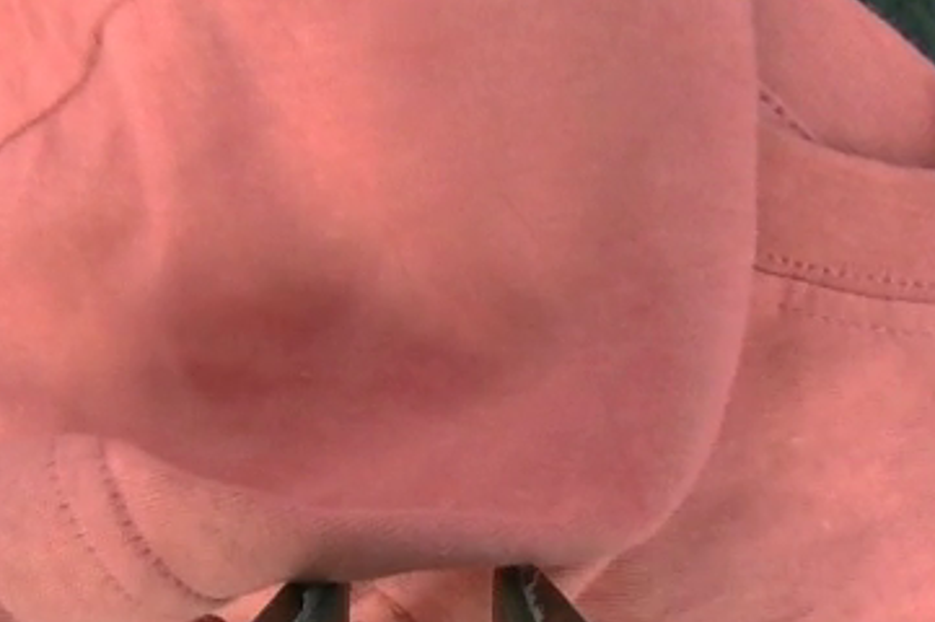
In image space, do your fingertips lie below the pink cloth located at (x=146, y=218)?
yep
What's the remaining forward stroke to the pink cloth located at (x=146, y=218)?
0.047 m
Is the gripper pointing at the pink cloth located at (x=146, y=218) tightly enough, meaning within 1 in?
nope
